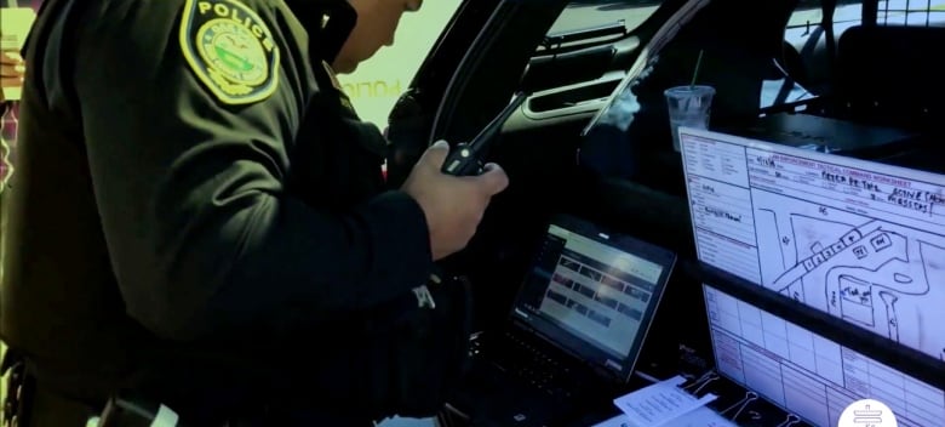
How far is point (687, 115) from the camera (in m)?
1.32
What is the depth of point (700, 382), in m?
1.01
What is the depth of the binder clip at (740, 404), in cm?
96.4
